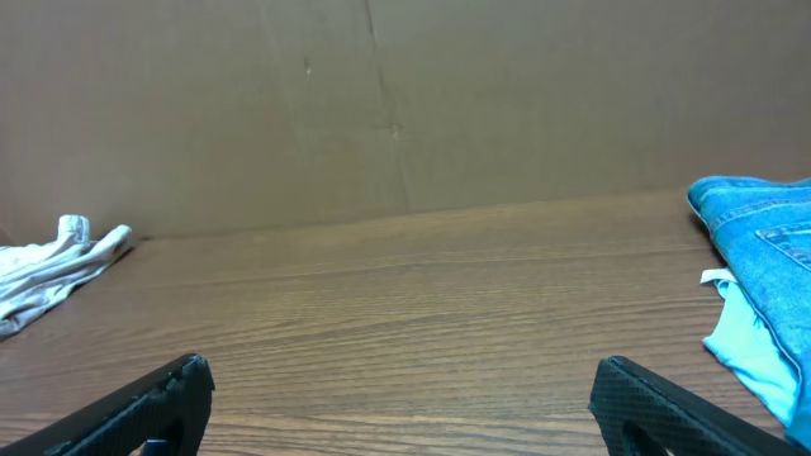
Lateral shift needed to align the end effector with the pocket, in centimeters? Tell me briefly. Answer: 34.4 cm to the right, roughly.
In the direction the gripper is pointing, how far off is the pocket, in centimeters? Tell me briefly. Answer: Something like 25.7 cm.
